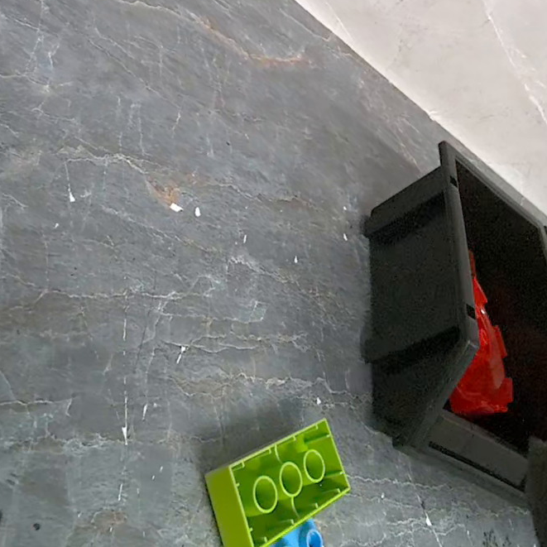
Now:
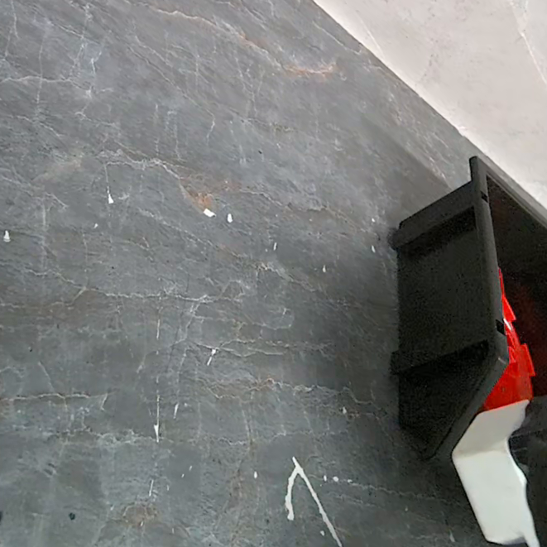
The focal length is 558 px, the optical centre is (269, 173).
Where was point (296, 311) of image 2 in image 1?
[268, 304]
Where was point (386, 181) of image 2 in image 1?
[356, 168]
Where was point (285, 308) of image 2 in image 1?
[257, 301]
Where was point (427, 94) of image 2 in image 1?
[397, 80]
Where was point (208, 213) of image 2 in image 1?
[174, 207]
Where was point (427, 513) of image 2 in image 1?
[403, 499]
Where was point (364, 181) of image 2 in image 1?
[335, 169]
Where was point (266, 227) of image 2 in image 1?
[235, 220]
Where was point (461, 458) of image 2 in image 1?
moved
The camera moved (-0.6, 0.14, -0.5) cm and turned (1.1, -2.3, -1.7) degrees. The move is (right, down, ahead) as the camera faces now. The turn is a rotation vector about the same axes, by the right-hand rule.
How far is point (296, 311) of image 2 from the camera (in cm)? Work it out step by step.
Match in image 1: (268, 304)
Lens distortion: small, but non-square pixels can throw off triangulation
Depth ≈ 32.1 cm
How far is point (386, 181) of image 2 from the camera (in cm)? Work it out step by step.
Match in image 1: (356, 168)
Lens distortion: small
With the camera's turn undone = (356, 168) rotated by (-1.1, 2.3, 1.7) degrees = (379, 182)
Shift in x = 379 - 386 = -7 px, too small to triangulate
Depth ≈ 45.0 cm
